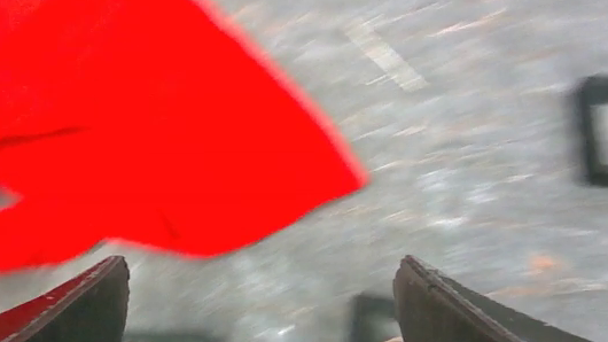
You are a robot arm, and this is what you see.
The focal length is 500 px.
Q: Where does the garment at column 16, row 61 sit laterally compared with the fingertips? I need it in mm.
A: 162 millimeters to the left.
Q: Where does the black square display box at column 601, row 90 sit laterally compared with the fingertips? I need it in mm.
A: 212 millimeters to the right.
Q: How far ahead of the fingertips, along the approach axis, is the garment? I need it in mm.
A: About 197 millimeters.
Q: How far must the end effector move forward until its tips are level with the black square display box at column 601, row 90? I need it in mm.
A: About 171 millimeters.
